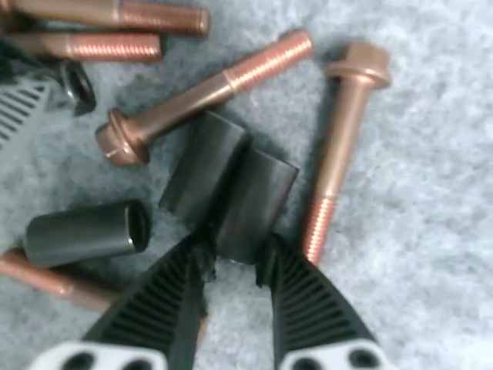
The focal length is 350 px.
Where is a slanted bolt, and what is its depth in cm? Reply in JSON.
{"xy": [209, 86], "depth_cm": 11.7}
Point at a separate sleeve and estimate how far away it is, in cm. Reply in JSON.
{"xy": [85, 230], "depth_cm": 11.5}
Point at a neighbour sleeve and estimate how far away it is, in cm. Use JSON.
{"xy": [202, 172], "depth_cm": 11.4}
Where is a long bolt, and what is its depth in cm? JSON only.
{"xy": [343, 147], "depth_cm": 11.7}
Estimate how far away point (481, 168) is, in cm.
12.5
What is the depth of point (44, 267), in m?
0.121
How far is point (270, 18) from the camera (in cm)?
12.4
